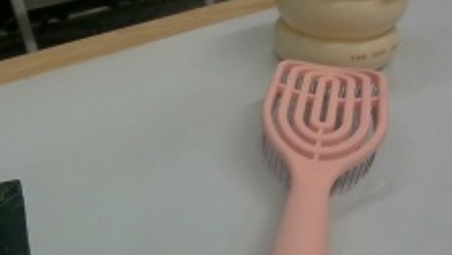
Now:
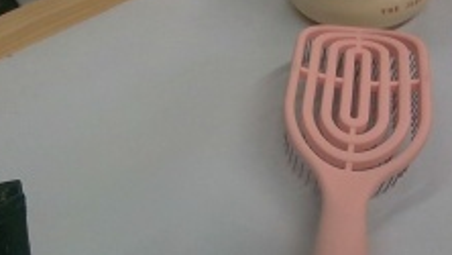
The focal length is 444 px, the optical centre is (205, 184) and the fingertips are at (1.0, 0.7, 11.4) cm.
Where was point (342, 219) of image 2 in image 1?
[308, 193]
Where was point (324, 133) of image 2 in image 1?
[296, 132]
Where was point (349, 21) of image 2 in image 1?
[323, 62]
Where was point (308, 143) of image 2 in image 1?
[282, 138]
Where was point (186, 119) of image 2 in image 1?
[176, 131]
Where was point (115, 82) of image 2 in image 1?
[116, 103]
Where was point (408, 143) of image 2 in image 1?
[368, 142]
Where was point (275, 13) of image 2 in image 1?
[263, 62]
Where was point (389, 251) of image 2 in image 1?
[352, 234]
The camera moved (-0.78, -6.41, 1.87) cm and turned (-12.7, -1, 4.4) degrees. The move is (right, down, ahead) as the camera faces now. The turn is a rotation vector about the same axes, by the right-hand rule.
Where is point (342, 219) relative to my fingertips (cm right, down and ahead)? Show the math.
Match in image 1: (308, 193)
Lens distortion: small
With the camera's turn undone = (308, 193) rotated by (12.7, 1, -4.4) degrees = (315, 85)
Shift in y = 85 - 219 = -134 px
Pixels from centre = 85 - 184 = -99 px
Depth = (focal length * move down - pixels from centre * move ahead) / shift = (444 * (-6.41) - (-99) * 1.87) / (-134) = (-2846.04 - (-185.13)) / (-134) = -2660.91 / (-134) = 19.9 cm
Right of the camera = (x - centre x) * depth / focal length = (342 - 205) * 19.9 / 444 = 6.1 cm
Down from the camera = (y - centre y) * depth / focal length = (219 - 184) * 19.9 / 444 = 1.6 cm
Offset = (right, down, depth) - fingertips = (6.1, 1.6, 19.9) - (1.0, 0.7, 11.4) = (5.1, 0.9, 8.5) cm
Would the fingertips close on that exact spot? no
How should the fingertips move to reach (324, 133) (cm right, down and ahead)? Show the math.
Match in image 1: (296, 132)
Lens distortion: small
With the camera's turn undone = (296, 132) rotated by (12.7, 1, -4.4) degrees = (301, 20)
Shift in y = 20 - 133 = -113 px
Pixels from centre = 20 - 184 = -164 px
Depth = (focal length * move down - pixels from centre * move ahead) / shift = (444 * (-6.41) - (-164) * 1.87) / (-113) = (-2846.04 - (-306.68)) / (-113) = -2539.36 / (-113) = 22.5 cm
Right of the camera = (x - centre x) * depth / focal length = (324 - 205) * 22.5 / 444 = 6.0 cm
Down from the camera = (y - centre y) * depth / focal length = (133 - 184) * 22.5 / 444 = -2.6 cm
Offset = (right, down, depth) - fingertips = (6.0, -2.6, 22.5) - (1.0, 0.7, 11.4) = (5.0, -3.3, 11.1) cm
Would the fingertips close on that exact spot? no
